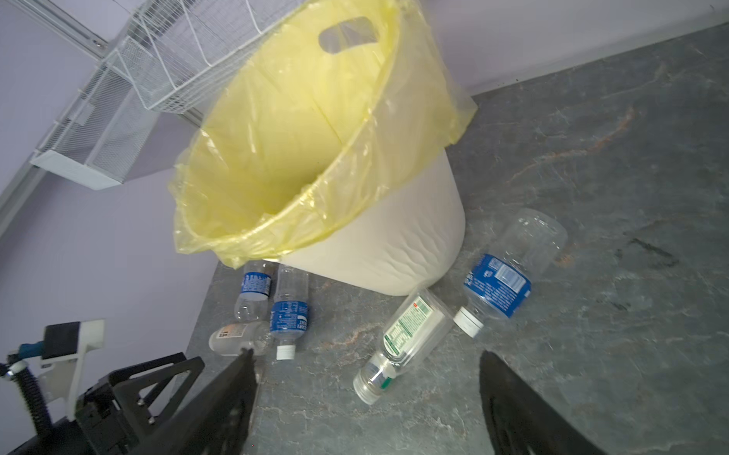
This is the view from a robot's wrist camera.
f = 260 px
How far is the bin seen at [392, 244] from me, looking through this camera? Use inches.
10.1
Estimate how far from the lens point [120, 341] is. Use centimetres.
60.2
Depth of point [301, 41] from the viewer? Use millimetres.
310
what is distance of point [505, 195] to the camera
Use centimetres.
39.6
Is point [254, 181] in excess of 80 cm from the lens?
no
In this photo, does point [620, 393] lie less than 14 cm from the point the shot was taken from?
no
